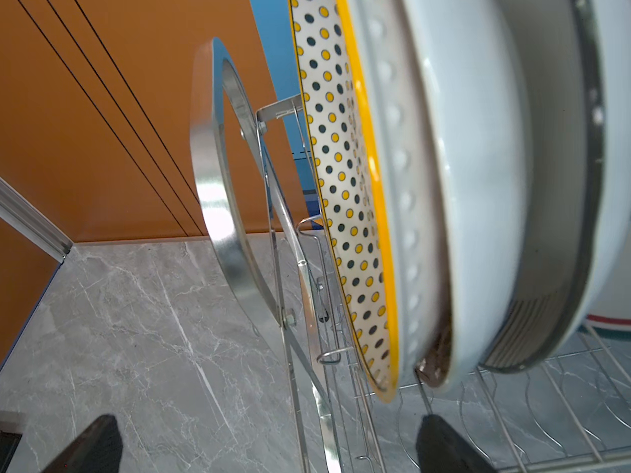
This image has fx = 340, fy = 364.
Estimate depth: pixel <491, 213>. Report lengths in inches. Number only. 3.3
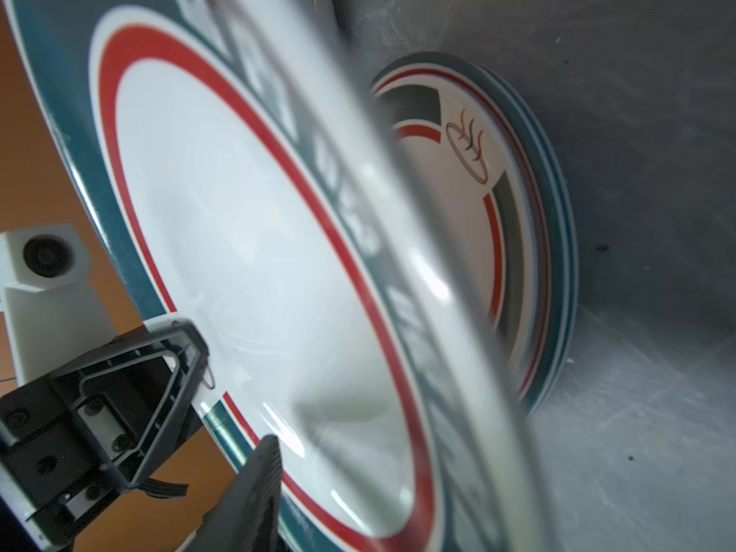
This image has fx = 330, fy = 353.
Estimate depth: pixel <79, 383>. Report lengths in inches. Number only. 6.2
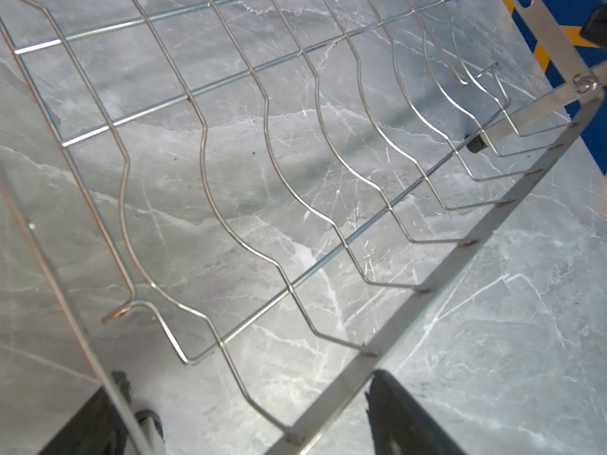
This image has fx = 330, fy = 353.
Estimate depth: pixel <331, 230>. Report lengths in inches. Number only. 8.3
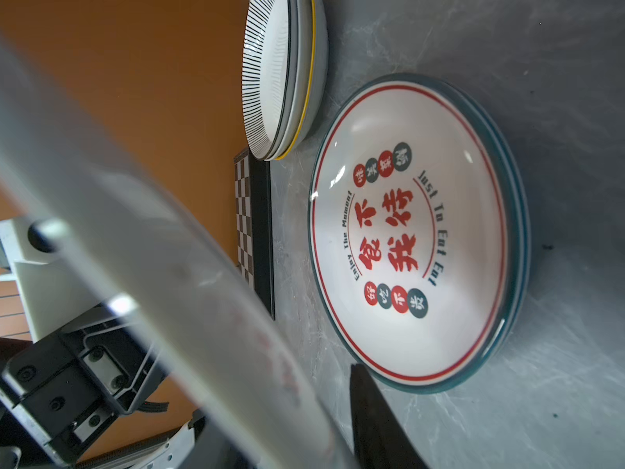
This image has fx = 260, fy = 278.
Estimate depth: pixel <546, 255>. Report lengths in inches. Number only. 5.0
